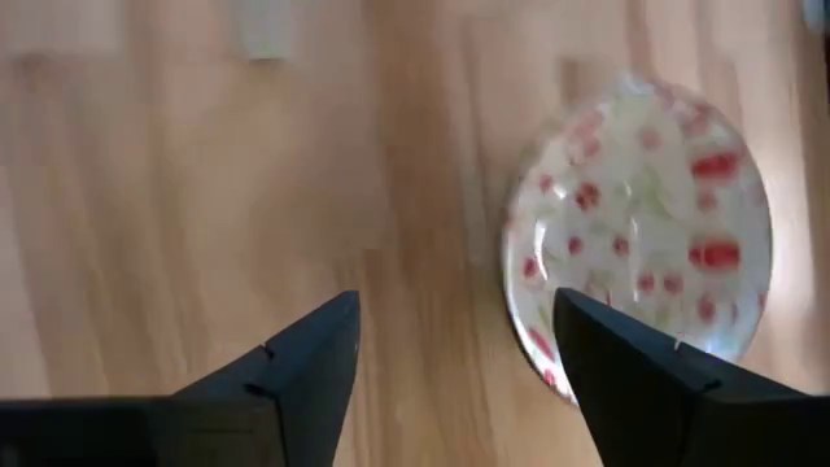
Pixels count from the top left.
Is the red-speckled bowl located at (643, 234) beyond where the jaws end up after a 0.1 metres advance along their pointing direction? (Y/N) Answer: N
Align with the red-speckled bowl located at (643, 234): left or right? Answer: right
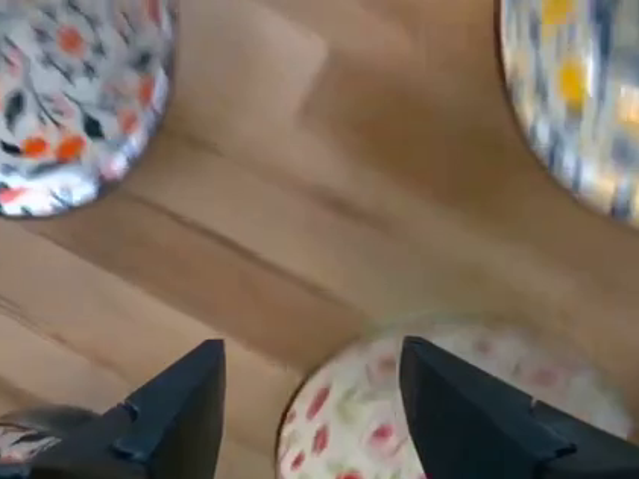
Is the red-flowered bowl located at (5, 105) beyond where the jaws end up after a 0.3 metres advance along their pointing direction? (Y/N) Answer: N
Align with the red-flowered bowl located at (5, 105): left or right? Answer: left
